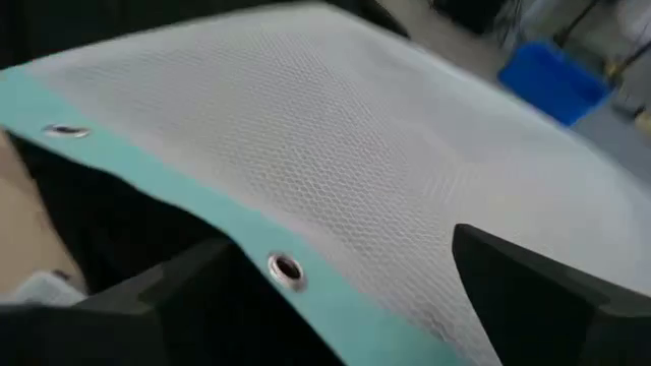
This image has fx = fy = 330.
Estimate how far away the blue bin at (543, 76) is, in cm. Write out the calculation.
True size ~ 54.9 cm
Opposite edges: (514, 54), (590, 109)
Size in pixels = sqrt((590 - 514)**2 + (109 - 54)**2) = 94 px
Distance from the camera = focal length * true size / size in pixels = 330 * 54.9 / 94 = 192.7 cm
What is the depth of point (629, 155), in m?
2.061
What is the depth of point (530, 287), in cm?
7.3
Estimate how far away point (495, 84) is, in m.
2.124
